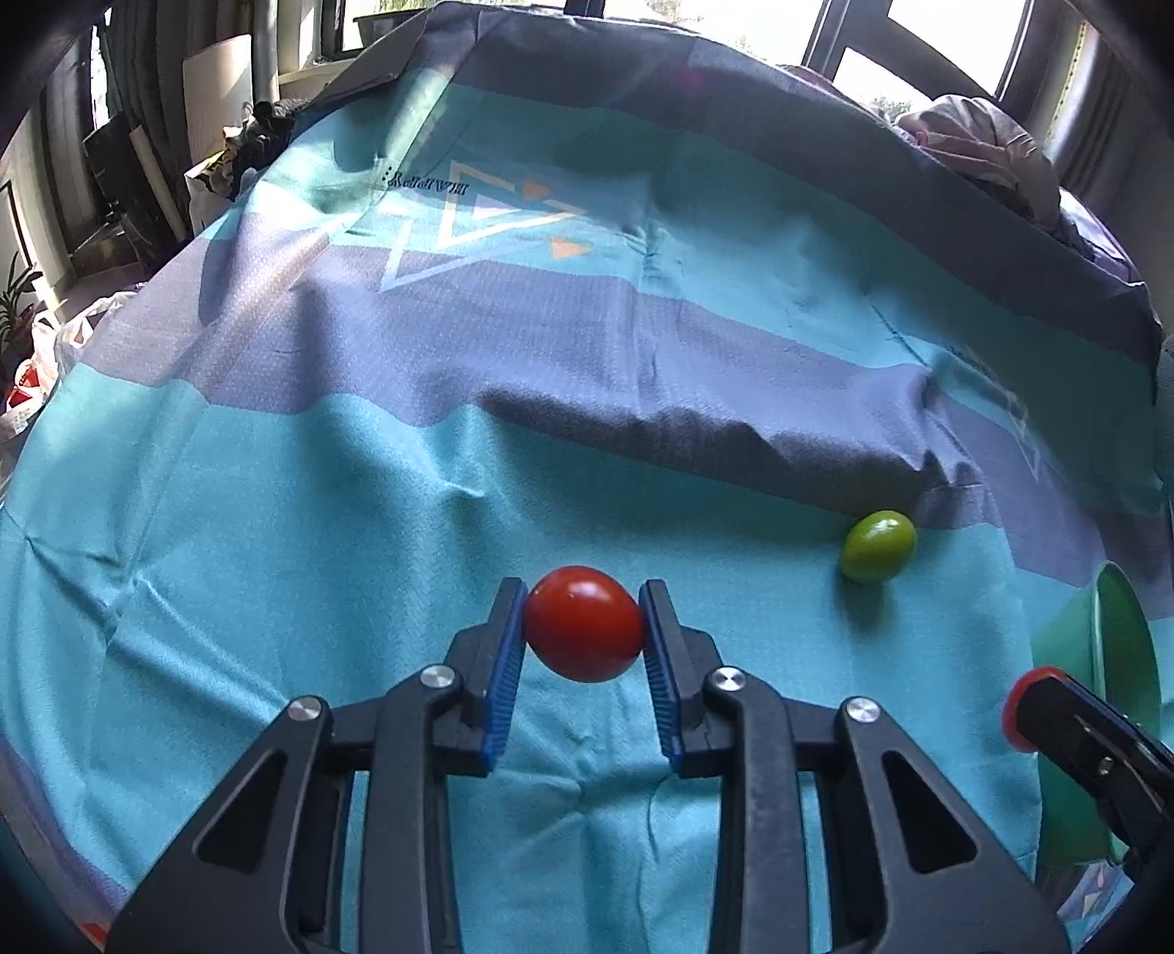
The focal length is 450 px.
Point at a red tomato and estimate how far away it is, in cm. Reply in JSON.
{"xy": [580, 621], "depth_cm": 10.2}
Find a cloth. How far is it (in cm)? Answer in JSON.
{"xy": [621, 299], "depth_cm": 26.3}
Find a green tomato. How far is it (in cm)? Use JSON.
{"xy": [878, 548], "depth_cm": 17.1}
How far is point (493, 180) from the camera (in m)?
0.339
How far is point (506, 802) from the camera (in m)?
0.116
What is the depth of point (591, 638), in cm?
10.2
